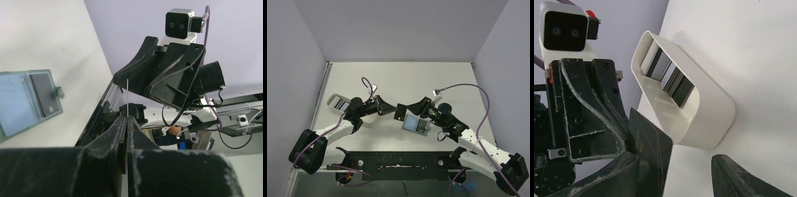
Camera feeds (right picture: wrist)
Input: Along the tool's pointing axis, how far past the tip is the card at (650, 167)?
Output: 0.01 m
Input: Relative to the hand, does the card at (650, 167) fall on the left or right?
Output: left
